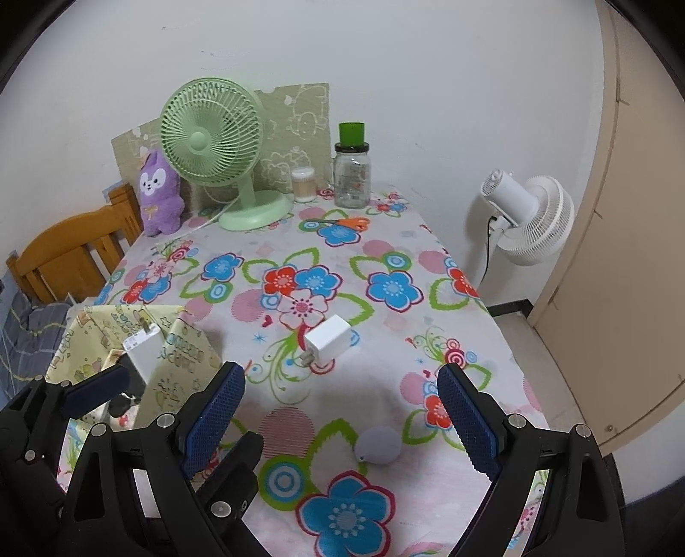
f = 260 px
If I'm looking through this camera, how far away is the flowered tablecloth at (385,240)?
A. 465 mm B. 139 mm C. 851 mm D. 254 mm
A. 465 mm
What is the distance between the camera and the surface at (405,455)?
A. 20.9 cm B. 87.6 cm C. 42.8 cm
A. 20.9 cm
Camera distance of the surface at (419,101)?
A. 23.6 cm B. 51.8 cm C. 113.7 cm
B. 51.8 cm
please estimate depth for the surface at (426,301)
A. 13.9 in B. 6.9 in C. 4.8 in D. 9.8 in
A. 13.9 in
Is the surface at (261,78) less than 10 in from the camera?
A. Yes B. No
B. No
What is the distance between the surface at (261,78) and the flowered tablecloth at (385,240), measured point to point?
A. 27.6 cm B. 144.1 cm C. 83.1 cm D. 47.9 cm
D. 47.9 cm
